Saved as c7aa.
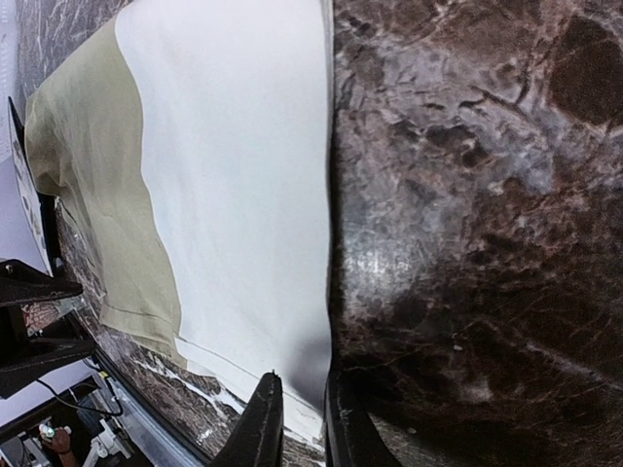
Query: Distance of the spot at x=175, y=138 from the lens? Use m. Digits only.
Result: 0.094
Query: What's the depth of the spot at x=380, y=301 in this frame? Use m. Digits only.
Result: 0.074
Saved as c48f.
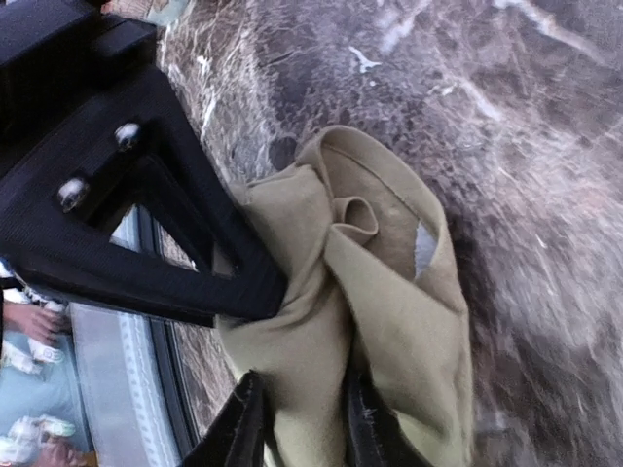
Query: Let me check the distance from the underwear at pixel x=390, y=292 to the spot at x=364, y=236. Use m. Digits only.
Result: 0.019
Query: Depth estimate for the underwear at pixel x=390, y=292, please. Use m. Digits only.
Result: 0.083
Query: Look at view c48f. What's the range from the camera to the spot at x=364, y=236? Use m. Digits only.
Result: 0.094
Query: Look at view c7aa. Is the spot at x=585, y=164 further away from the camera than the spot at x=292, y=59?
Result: No.
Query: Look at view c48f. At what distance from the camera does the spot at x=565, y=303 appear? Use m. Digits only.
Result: 0.062
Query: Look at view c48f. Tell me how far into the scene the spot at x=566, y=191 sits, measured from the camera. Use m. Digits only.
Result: 0.063
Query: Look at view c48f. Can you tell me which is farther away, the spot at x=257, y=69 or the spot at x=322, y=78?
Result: spot at x=257, y=69
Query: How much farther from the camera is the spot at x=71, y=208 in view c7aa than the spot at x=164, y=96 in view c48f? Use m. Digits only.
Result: 0.133
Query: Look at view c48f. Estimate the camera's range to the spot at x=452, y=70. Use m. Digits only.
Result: 0.085
